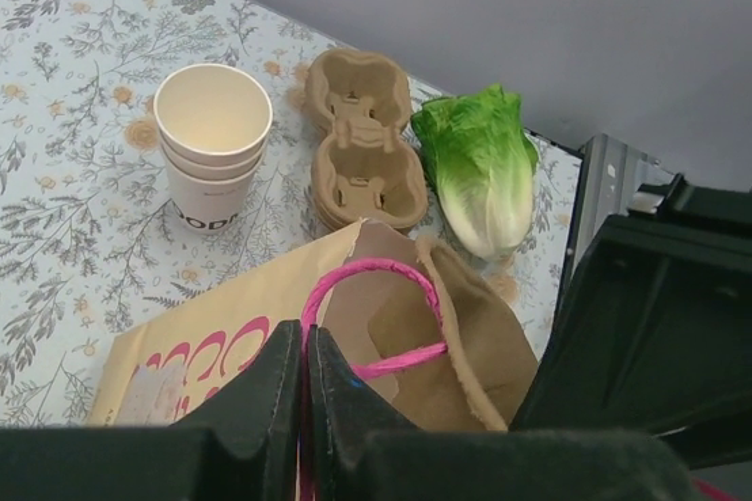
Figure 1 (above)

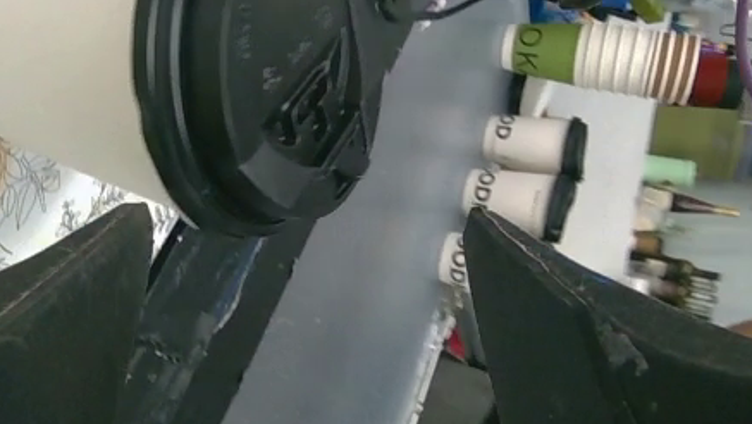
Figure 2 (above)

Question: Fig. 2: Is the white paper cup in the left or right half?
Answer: right

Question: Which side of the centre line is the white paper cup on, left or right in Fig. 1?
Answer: left

